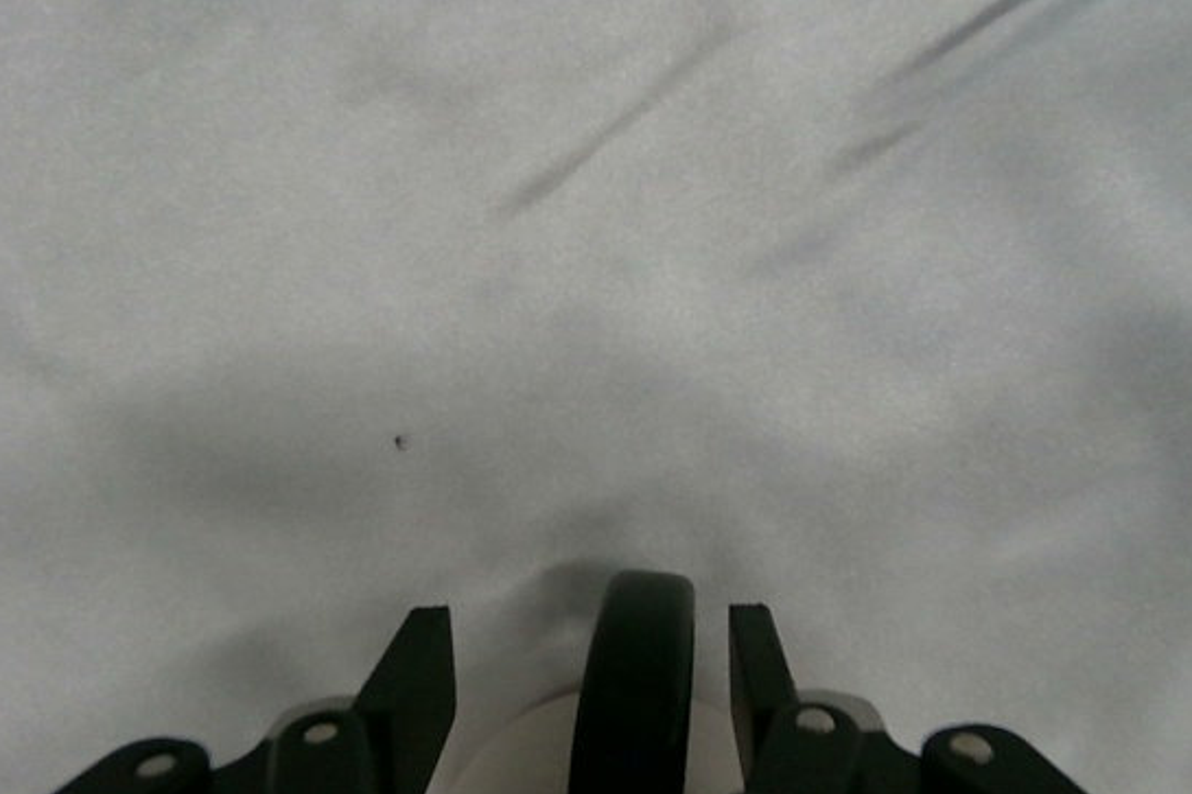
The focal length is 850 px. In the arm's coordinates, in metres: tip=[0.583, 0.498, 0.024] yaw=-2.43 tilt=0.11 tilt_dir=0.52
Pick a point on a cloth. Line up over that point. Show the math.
Cloth: pixel (477, 211)
Where the gripper would land: (590, 641)
Error right in the image ≈ -0.027 m
Error up in the image ≈ 0.084 m
Image right, in the arm's axes = (cos(yaw), sin(yaw)) = (cos(-2.43), sin(-2.43)) = (-0.757, -0.653)
Image up, in the arm's axes = (-sin(yaw), cos(yaw)) = (0.653, -0.757)
Move = error right · image right + error up · image up = -0.027 · (-0.757, -0.653) + 0.084 · (0.653, -0.757) = (0.075, -0.046) m
Goal = tip + move = (0.583, 0.498) + (0.075, -0.046) = (0.658, 0.452) m
Distance to move = √(0.075² + (-0.046)²) = 0.088 m
Lined up before the move (within 0.02 m)? 0.088 ≥ 0.02, so no
